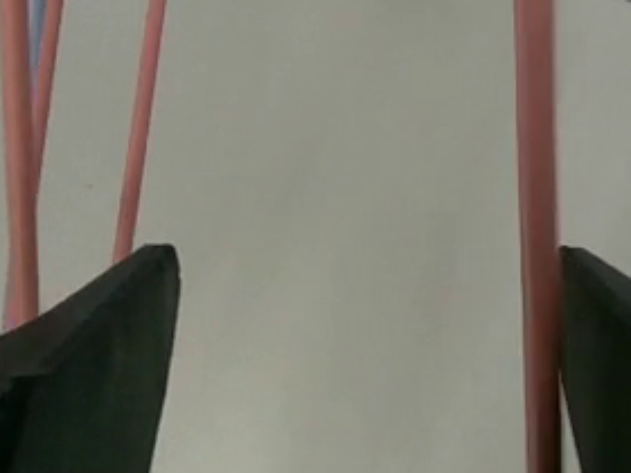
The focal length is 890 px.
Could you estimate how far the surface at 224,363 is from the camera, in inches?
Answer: Estimated at 19.5 inches.
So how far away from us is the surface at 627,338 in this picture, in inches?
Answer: I'd say 4.1 inches.
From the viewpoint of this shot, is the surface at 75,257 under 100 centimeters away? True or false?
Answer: true
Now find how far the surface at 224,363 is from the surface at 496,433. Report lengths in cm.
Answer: They're about 15.3 centimeters apart.
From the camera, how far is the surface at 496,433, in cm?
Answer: Its depth is about 48.6 centimeters.
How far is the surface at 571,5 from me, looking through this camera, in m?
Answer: Looks like 0.532 meters.
